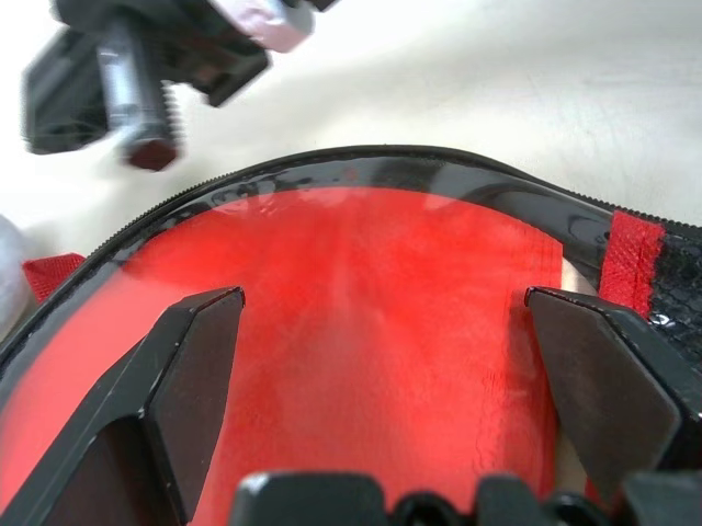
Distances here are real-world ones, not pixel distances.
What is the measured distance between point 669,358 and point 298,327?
83 mm

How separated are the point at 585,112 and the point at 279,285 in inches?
6.07

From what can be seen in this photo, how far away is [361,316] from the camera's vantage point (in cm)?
11.8

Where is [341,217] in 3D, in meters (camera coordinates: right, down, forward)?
(-0.003, -0.016, 0.142)

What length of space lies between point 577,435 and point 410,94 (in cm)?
18.4

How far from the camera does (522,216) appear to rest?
123 mm

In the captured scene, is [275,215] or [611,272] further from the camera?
[275,215]

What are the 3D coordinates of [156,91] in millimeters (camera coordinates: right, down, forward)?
(-51, -46, 113)

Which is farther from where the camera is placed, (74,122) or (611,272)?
(74,122)

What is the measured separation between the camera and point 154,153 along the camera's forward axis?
0.363ft

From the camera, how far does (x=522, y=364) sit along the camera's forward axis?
0.10 m

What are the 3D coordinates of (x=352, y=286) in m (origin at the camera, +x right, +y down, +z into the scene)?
(0.001, 0.006, 0.125)

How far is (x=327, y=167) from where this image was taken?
0.517ft

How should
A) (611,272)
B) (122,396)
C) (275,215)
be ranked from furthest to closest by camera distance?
(275,215)
(611,272)
(122,396)

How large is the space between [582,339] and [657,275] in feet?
0.13

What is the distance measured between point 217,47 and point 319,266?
0.238 feet

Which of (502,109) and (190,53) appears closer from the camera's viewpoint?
(190,53)

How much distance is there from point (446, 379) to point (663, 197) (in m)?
0.11

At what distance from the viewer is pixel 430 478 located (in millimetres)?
92

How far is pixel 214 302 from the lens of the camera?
8.7 cm

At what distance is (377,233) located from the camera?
0.13 meters

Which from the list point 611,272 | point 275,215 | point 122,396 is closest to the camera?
point 122,396

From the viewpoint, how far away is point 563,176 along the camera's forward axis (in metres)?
0.17
